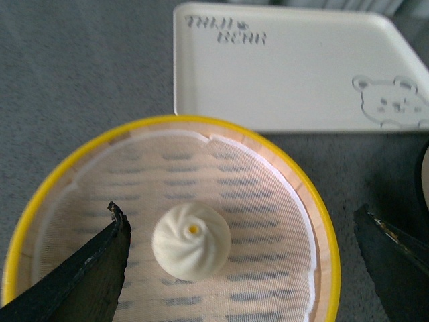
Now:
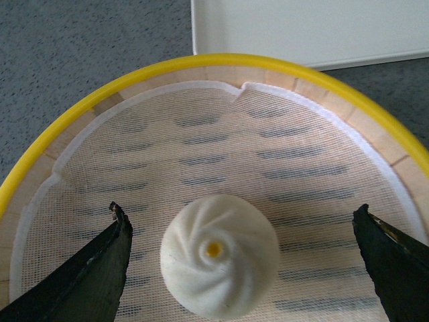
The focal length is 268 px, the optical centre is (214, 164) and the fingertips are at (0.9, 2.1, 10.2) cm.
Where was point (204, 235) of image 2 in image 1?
[187, 221]
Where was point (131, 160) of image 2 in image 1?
[128, 179]
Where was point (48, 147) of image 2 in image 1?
[75, 162]
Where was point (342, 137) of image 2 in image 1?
[269, 174]
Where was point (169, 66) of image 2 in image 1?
[166, 119]
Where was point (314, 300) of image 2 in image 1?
[251, 273]
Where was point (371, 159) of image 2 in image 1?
[285, 188]
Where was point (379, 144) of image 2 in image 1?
[289, 178]
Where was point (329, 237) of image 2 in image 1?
[261, 235]
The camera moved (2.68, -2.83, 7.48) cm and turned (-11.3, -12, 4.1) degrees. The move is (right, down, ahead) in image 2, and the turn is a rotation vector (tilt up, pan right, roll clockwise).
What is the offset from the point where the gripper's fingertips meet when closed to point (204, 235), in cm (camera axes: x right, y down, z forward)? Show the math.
In image 1: (187, 221)
Lens distortion: small
Corrected for the turn = (187, 221) rotated by (11.3, 12, -4.1) degrees = (246, 167)
Disparity in y = 167 - 235 = -68 px
Pixels from centre = 167 - 164 = 3 px
Depth = (focal length · move down - pixels from centre · move ahead) / disparity = (268 · (-2.83) - 3 · 7.48) / (-68) = (-758.44 - 22.44) / (-68) = -780.88 / (-68) = 11.5 cm
Right of the camera = (x - centre x) · depth / focal length = (204 - 214) · 11.5 / 268 = -0.4 cm
Down from the camera = (y - centre y) · depth / focal length = (235 - 164) · 11.5 / 268 = 3.0 cm
From the fingertips = (right, down, depth) - fingertips = (-0.4, 3.0, 11.5) - (0.9, 2.1, 10.2) = (-1.3, 0.9, 1.3) cm
Would closing now pinch that exact spot? maybe
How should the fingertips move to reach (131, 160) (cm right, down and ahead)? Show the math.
In image 1: (128, 179)
Lens distortion: small
Corrected for the turn = (128, 179) rotated by (11.3, 12, -4.1) degrees = (186, 130)
Disparity in x = 186 - 131 = 55 px
Pixels from centre = 186 - 214 = -28 px
Depth = (focal length · move right - pixels from centre · move ahead) / disparity = (268 · 2.68 - (-28) · 7.48) / 55 = (718.24 - (-209.44)) / 55 = 927.68 / 55 = 16.9 cm
Right of the camera = (x - centre x) · depth / focal length = (131 - 214) · 16.9 / 268 = -5.2 cm
Down from the camera = (y - centre y) · depth / focal length = (160 - 164) · 16.9 / 268 = -0.3 cm
From the fingertips = (right, down, depth) - fingertips = (-5.2, -0.3, 16.9) - (0.9, 2.1, 10.2) = (-6.1, -2.4, 6.7) cm
Would closing now pinch that exact spot? no
